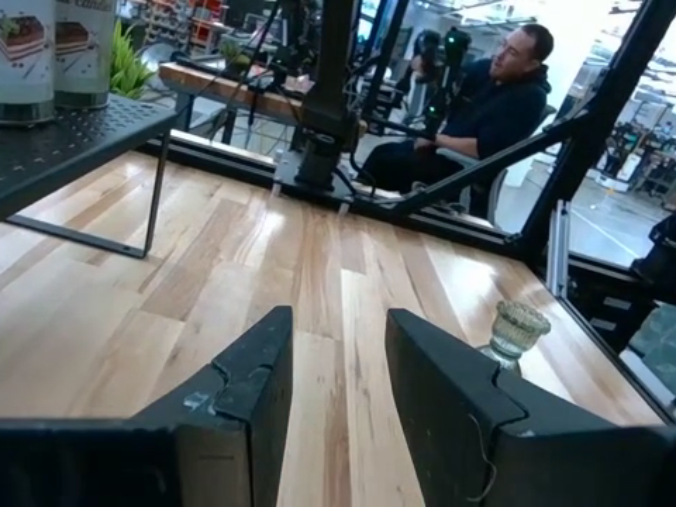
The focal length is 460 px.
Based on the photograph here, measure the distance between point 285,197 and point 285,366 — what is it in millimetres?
639

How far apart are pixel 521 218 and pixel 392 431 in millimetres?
574

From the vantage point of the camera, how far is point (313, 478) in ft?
0.88

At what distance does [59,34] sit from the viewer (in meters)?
0.28

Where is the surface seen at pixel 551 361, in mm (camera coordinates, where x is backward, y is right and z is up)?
(-492, 222, -113)

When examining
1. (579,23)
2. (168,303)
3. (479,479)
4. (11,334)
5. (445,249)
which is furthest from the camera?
(579,23)

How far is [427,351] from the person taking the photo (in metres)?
0.08

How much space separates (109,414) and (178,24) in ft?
10.14

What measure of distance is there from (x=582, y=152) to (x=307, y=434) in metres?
0.62

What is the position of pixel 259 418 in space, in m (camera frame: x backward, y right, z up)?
(-0.061, -0.011, -0.023)

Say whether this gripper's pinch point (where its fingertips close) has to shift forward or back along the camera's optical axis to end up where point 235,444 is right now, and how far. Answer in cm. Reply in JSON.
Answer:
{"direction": "back", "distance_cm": 6.1}

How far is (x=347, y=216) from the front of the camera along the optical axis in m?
0.72

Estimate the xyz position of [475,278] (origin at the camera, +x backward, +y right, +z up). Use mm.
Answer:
(-642, 187, -34)

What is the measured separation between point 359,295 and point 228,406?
0.44 meters

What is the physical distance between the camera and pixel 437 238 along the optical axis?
0.75 metres

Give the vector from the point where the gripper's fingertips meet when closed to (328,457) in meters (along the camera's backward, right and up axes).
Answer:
(-0.176, -0.008, -0.108)

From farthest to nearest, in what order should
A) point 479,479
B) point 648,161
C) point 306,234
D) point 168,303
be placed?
point 648,161, point 306,234, point 168,303, point 479,479

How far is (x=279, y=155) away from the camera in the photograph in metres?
0.82

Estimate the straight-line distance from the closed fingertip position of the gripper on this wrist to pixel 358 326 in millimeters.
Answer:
331

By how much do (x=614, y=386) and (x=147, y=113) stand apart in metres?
0.52

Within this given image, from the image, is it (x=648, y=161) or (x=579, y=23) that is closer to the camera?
(x=579, y=23)

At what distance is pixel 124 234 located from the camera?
454 mm

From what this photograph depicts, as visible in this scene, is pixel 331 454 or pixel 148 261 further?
pixel 148 261

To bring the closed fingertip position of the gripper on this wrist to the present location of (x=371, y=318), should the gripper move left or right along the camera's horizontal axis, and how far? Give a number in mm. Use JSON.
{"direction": "right", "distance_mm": 30}

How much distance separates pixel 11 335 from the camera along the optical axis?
0.29 m

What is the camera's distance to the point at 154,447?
0.03 metres
